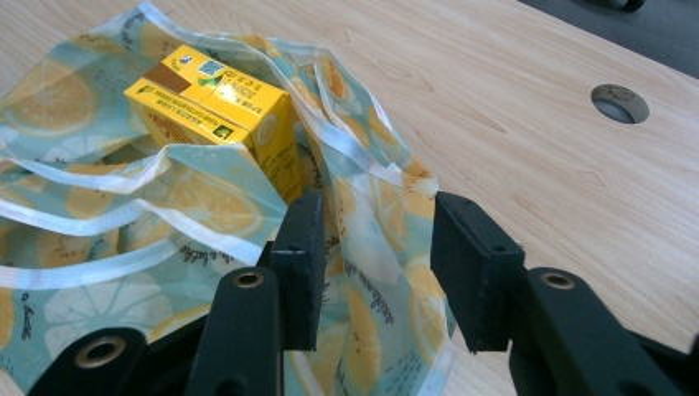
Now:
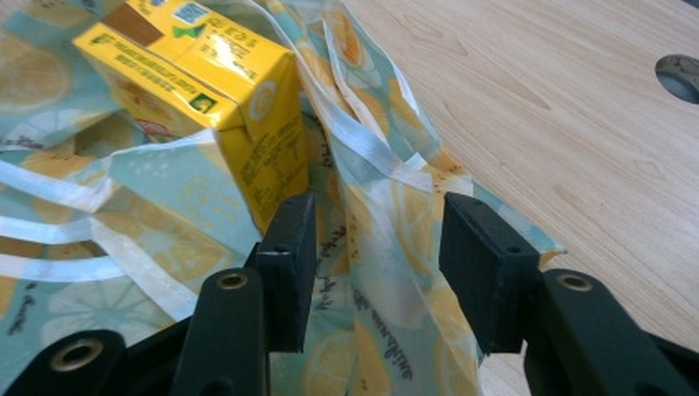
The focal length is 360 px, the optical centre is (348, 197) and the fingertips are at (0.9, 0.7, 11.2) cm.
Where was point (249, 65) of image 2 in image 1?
[256, 103]
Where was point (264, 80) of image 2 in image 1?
[267, 113]
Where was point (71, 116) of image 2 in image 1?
[98, 141]
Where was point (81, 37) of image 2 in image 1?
[130, 88]
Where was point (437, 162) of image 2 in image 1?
[410, 170]
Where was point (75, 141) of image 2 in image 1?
[103, 162]
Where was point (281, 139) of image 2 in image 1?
[280, 161]
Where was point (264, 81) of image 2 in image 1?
[268, 115]
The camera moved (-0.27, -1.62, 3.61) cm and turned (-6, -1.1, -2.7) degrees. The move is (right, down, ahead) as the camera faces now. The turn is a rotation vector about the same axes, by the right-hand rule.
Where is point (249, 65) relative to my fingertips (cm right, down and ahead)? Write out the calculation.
In image 1: (256, 103)
Lens distortion: small
Corrected for the turn = (256, 103) rotated by (6, 1.1, 2.7) degrees = (266, 58)
Disparity in x = 266 - 249 = 17 px
Pixels from centre = 266 - 348 = -82 px
Depth = (focal length · move right - pixels from centre · move ahead) / disparity = (360 · (-0.27) - (-82) · 3.61) / 17 = (-97.2 - (-296.02)) / 17 = 198.82 / 17 = 11.7 cm
Right of the camera = (x - centre x) · depth / focal length = (249 - 348) · 11.7 / 360 = -3.2 cm
Down from the camera = (y - centre y) · depth / focal length = (65 - 197) · 11.7 / 360 = -4.3 cm
From the fingertips = (right, down, depth) - fingertips = (-3.2, -4.3, 11.7) - (0.9, 0.7, 11.2) = (-4.1, -5.0, 0.5) cm
Would the fingertips close on that exact spot? no
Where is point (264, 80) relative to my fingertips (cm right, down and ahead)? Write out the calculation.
In image 1: (267, 113)
Lens distortion: small
Corrected for the turn = (267, 113) rotated by (6, 1.1, 2.7) degrees = (277, 69)
Disparity in x = 277 - 264 = 13 px
Pixels from centre = 277 - 348 = -71 px
Depth = (focal length · move right - pixels from centre · move ahead) / disparity = (360 · (-0.27) - (-71) · 3.61) / 13 = (-97.2 - (-256.31)) / 13 = 159.11 / 13 = 12.2 cm
Right of the camera = (x - centre x) · depth / focal length = (264 - 348) · 12.2 / 360 = -2.8 cm
Down from the camera = (y - centre y) · depth / focal length = (80 - 197) · 12.2 / 360 = -4.0 cm
From the fingertips = (right, down, depth) - fingertips = (-2.8, -4.0, 12.2) - (0.9, 0.7, 11.2) = (-3.7, -4.7, 1.0) cm
Would the fingertips close on that exact spot? no
